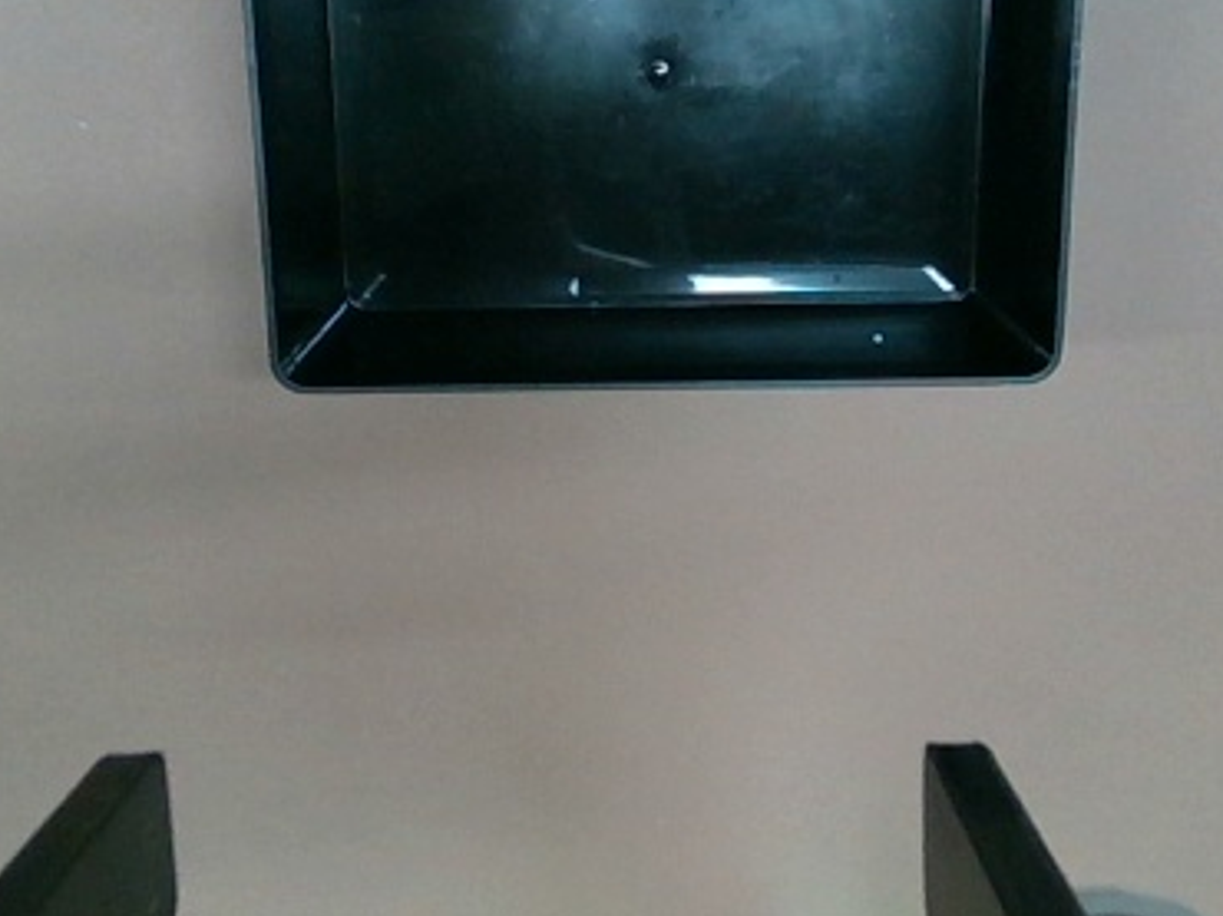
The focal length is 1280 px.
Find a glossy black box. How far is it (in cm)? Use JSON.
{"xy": [666, 67], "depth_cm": 59.2}
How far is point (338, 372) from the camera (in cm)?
54.1
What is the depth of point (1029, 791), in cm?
67.2
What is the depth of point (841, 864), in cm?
68.4
